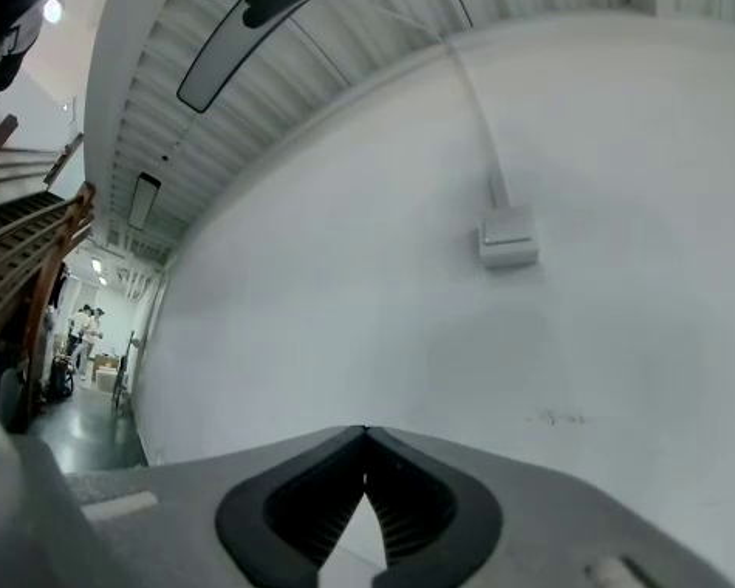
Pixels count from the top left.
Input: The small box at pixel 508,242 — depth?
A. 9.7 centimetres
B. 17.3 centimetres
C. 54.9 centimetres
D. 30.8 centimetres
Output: D. 30.8 centimetres
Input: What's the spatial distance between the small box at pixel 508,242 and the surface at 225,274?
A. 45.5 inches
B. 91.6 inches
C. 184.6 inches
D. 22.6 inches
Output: A. 45.5 inches
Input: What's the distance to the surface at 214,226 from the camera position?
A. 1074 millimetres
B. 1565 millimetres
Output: B. 1565 millimetres
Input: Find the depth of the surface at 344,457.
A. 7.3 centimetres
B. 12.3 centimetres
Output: A. 7.3 centimetres
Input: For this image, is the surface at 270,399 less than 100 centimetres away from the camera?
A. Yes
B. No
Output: A. Yes
